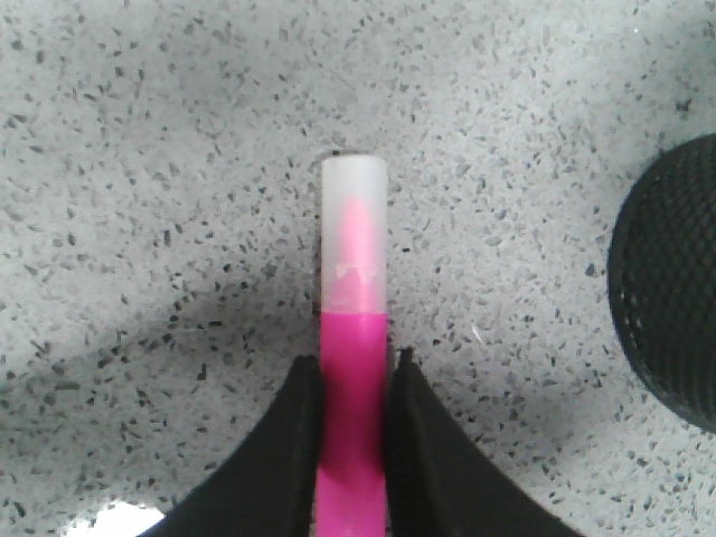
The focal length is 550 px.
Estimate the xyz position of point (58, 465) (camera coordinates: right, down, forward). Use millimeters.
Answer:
(-64, 47, 118)

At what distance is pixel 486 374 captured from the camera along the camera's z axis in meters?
0.136

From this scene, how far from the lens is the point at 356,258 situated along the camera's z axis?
0.363 ft

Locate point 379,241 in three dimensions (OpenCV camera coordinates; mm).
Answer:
(4, -1, 114)

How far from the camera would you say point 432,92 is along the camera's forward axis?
0.137m

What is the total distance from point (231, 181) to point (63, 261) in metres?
0.040

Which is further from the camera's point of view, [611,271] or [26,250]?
[611,271]

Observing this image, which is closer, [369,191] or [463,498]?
[463,498]

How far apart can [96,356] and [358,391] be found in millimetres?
58

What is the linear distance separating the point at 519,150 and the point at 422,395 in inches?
2.87

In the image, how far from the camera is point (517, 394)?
0.448ft

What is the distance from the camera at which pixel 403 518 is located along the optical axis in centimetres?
9.0

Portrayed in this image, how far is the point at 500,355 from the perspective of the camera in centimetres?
13.6

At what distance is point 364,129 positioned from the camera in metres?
0.134

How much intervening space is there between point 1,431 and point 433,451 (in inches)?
3.69

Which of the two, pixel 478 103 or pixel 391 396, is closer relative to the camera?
pixel 391 396

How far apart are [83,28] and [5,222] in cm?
4.6

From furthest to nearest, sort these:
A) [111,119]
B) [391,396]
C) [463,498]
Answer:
1. [111,119]
2. [391,396]
3. [463,498]

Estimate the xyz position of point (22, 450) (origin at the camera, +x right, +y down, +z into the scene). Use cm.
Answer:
(-7.1, 4.3, 11.7)

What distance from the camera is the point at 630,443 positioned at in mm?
141

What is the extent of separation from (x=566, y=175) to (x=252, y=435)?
102mm

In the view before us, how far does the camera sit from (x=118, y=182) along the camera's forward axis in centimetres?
12.3

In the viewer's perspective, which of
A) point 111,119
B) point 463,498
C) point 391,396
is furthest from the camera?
point 111,119
